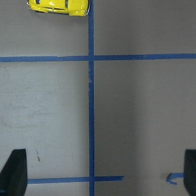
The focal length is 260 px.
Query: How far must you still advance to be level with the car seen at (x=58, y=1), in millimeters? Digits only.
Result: 303
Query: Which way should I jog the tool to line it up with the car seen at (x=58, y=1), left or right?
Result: left
